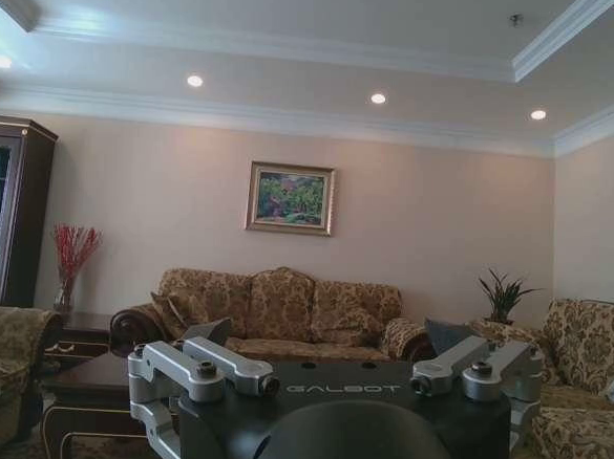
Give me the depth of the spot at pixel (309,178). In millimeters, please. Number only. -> 3750
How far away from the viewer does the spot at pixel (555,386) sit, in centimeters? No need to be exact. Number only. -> 221
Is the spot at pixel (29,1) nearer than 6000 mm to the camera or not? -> yes
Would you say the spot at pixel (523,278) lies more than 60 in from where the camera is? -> yes
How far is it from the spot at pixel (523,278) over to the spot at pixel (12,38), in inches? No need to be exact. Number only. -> 179
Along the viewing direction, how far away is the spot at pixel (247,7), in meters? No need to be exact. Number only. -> 2.53
